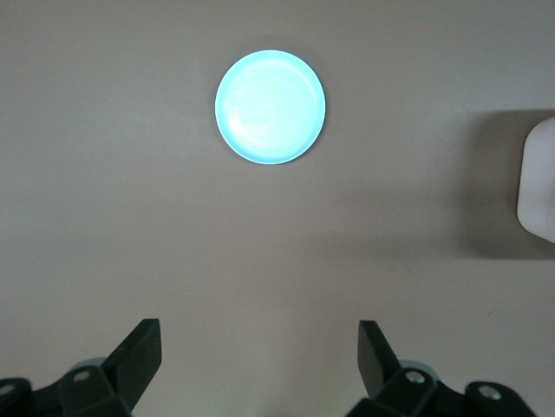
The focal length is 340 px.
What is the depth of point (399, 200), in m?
0.595
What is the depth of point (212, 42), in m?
0.568
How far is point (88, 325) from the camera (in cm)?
67.0
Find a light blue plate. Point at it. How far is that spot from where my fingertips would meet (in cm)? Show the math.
Where the fingertips would meet: pixel (259, 339), depth ≈ 16.4 cm
Light blue plate: pixel (270, 100), depth ≈ 57.1 cm
Forward = object depth - fingertip depth = 57.1 - 16.4 = 40.7 cm
Right of the fingertips ≈ -0.5 cm
Down from the fingertips ≈ -25.2 cm
Total distance = √(forward² + right² + down²) = √(40.7² + (-0.5)² + (-25.2)²) = 47.9 cm
